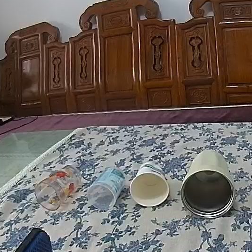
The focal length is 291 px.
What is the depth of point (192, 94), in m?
1.551
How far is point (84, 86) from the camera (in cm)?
173.9
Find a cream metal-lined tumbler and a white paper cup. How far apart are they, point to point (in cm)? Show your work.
Cream metal-lined tumbler: at (208, 185), depth ≈ 49.2 cm
White paper cup: at (149, 185), depth ≈ 53.6 cm
Gap across the image ≈ 10.3 cm
Depth gap = 53.6 - 49.2 = 4.4 cm
Straight-line distance = sqrt(gap across the image^2 + depth gap^2) = sqrt(10.3^2 + 4.4^2) = 11.2 cm
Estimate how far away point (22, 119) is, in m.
1.813
